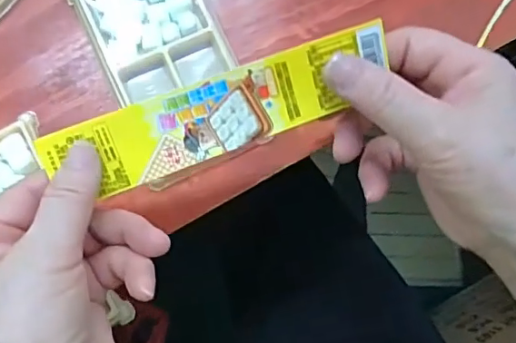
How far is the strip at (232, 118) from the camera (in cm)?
25.1
